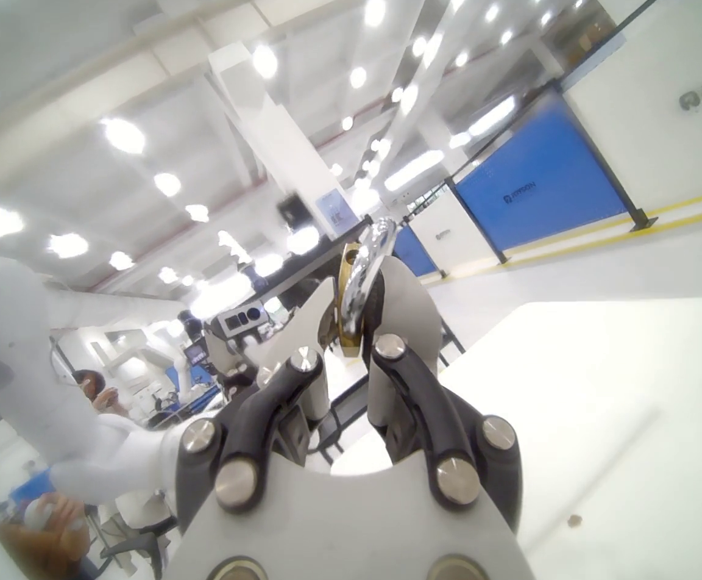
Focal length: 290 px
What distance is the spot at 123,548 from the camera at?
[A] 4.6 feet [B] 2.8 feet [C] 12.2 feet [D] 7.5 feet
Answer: [B] 2.8 feet
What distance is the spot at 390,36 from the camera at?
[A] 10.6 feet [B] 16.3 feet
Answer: [B] 16.3 feet
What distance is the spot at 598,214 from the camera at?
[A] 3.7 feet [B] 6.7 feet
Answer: [B] 6.7 feet
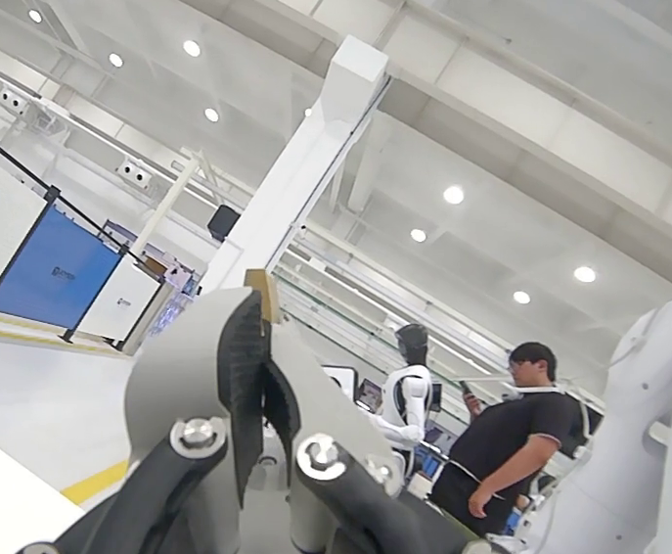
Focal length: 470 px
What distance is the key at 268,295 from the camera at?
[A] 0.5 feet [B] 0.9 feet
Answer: [A] 0.5 feet
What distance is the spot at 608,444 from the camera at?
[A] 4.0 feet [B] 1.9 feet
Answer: [B] 1.9 feet
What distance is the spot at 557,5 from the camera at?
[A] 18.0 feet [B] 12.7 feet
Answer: [A] 18.0 feet
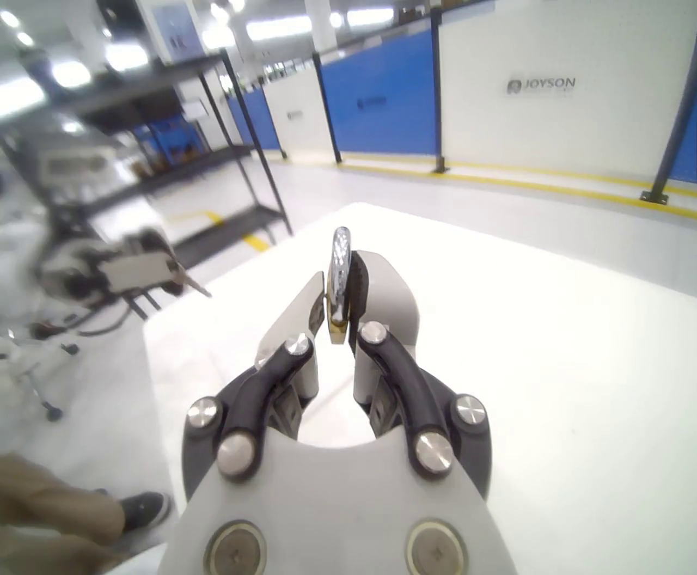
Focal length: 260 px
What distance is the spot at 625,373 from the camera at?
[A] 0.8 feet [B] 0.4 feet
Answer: [A] 0.8 feet
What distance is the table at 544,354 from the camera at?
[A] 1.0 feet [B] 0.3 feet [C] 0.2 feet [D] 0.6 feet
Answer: [A] 1.0 feet
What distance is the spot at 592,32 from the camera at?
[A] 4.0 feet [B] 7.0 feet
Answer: [A] 4.0 feet
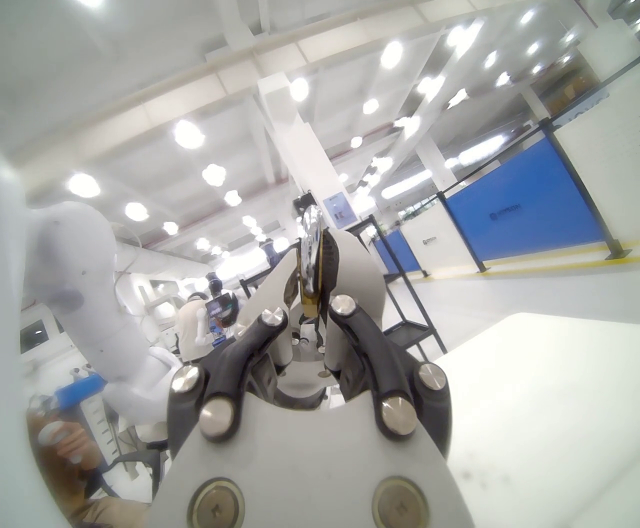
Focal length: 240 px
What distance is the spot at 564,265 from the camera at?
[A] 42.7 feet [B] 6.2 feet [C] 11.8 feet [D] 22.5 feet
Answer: [B] 6.2 feet
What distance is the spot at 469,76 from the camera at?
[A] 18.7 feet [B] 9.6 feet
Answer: [A] 18.7 feet
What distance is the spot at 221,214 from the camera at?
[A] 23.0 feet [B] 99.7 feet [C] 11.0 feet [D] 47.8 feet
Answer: [A] 23.0 feet
